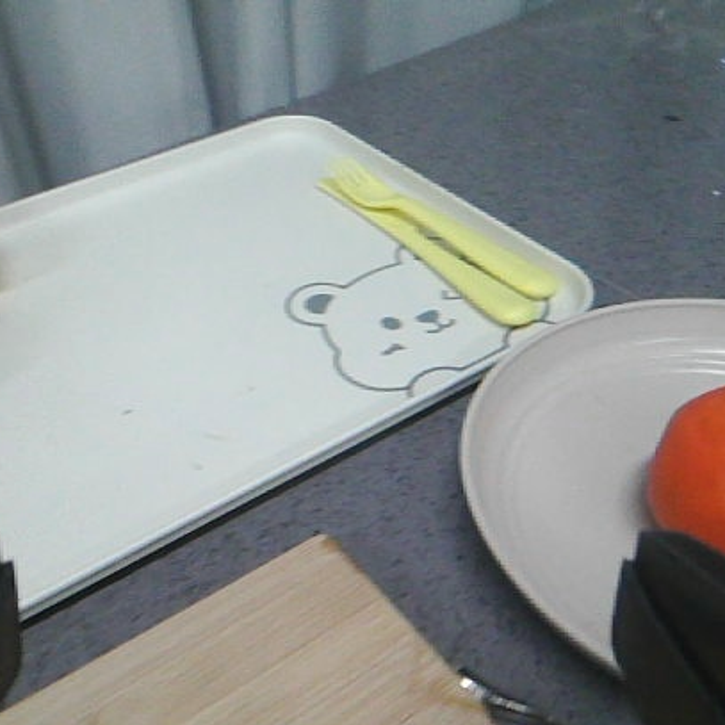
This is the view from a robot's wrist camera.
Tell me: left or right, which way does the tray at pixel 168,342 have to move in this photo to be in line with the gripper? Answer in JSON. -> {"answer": "right"}
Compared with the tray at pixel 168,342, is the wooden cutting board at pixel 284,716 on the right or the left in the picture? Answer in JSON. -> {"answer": "right"}
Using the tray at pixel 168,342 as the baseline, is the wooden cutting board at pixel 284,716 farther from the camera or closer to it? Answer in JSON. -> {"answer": "closer"}
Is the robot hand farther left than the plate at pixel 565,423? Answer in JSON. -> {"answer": true}
